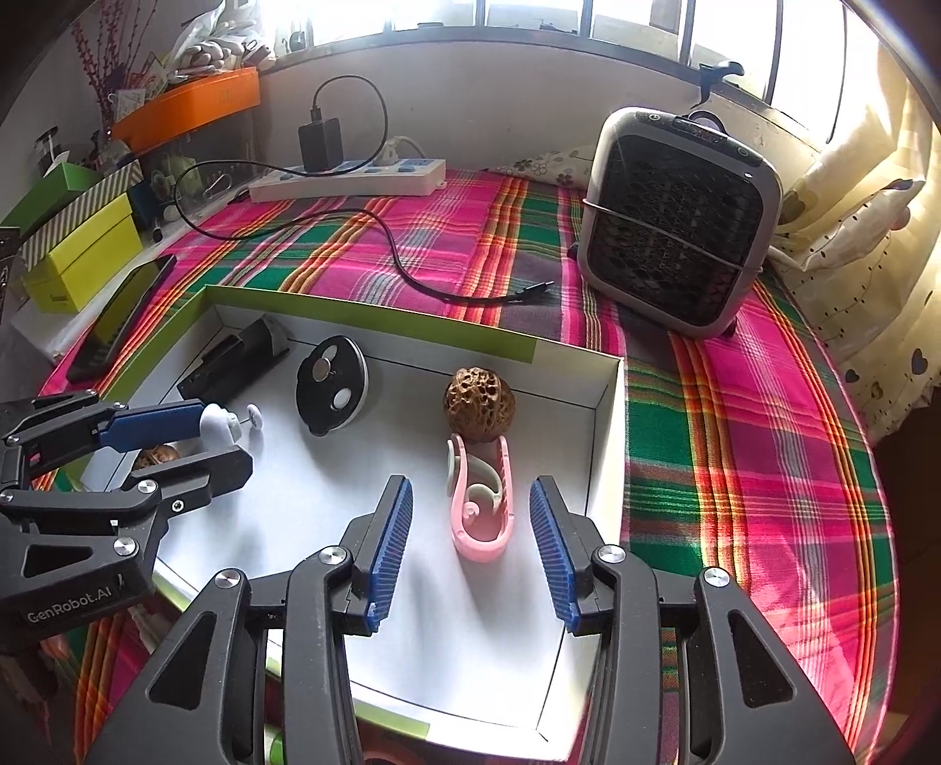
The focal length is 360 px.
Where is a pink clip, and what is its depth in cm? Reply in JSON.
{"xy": [481, 532], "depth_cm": 11.8}
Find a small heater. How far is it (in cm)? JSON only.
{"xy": [681, 203], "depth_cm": 15.4}
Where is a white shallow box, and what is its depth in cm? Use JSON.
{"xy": [471, 662], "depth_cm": 9.8}
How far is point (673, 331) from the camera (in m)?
0.213
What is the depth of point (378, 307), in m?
0.157
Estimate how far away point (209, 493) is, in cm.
10.2
